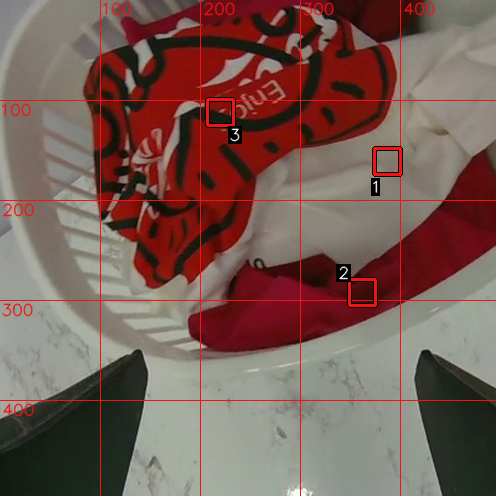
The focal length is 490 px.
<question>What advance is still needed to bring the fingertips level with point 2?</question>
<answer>4.4 inches.</answer>
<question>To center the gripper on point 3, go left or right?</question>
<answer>Left.</answer>
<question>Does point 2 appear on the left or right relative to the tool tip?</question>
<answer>Right.</answer>
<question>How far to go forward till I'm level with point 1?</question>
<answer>8.1 inches.</answer>
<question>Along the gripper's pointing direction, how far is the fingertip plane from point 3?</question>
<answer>7.4 inches.</answer>
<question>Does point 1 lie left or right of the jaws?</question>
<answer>Right.</answer>
